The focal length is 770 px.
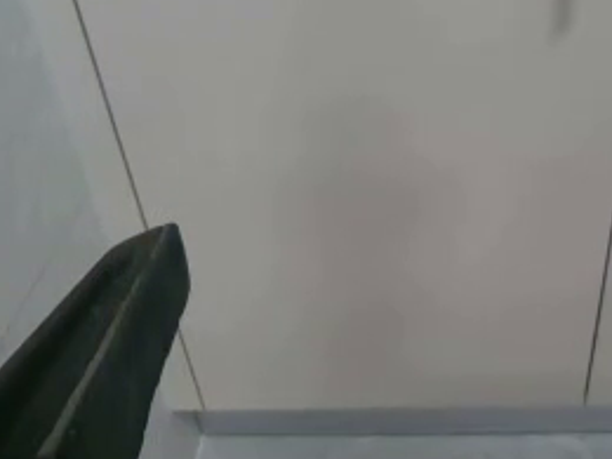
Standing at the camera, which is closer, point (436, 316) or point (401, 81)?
point (401, 81)

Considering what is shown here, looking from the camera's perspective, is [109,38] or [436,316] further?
[436,316]

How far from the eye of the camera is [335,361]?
2.466 ft

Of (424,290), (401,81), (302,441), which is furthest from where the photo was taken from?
(302,441)

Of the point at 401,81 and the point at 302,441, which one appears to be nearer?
the point at 401,81

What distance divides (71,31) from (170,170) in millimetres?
122

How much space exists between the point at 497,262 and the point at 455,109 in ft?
0.51

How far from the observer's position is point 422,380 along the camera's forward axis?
2.496 ft

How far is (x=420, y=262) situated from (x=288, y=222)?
0.12 m

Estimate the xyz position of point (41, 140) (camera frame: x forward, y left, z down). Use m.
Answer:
(0.580, 0.183, -0.061)

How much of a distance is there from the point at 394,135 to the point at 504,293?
0.19 m

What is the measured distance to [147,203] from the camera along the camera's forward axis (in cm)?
65.3

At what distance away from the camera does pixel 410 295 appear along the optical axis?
0.69m

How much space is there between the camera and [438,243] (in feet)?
2.15

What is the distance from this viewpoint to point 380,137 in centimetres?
59.8

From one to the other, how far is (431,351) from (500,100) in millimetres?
272

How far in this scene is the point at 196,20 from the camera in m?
0.56

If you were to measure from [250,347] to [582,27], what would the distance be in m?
0.42

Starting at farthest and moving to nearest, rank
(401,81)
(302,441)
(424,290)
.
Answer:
(302,441), (424,290), (401,81)

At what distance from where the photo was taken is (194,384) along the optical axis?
0.78m

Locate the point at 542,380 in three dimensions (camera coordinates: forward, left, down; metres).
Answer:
(0.749, -0.239, 0.153)

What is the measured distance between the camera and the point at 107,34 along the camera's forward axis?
570mm

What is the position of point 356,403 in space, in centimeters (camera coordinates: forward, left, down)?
(78.5, -5.3, 18.0)
